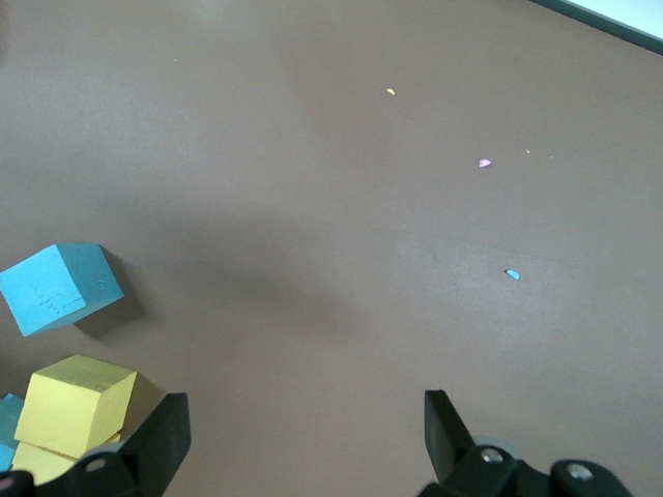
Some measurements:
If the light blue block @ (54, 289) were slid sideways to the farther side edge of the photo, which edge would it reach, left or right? right
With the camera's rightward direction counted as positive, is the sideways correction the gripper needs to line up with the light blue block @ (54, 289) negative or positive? negative
